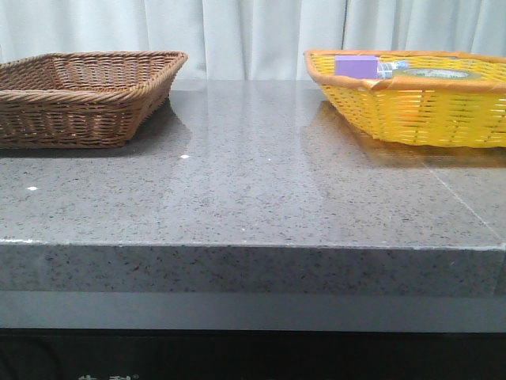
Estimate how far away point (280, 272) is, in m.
0.257
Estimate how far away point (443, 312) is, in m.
0.294
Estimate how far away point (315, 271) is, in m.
0.256
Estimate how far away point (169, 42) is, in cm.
80.6
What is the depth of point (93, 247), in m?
0.254
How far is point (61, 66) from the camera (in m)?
0.659
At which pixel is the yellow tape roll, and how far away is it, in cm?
(425, 73), 57.4 cm
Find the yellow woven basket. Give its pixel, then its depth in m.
(470, 111), 0.340 m
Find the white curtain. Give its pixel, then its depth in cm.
(220, 39), 79.7 cm
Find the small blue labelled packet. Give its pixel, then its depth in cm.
(383, 70), 64.0 cm
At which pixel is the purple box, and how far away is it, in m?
(357, 66), 0.568 m
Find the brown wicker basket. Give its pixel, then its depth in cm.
(54, 99), 35.9 cm
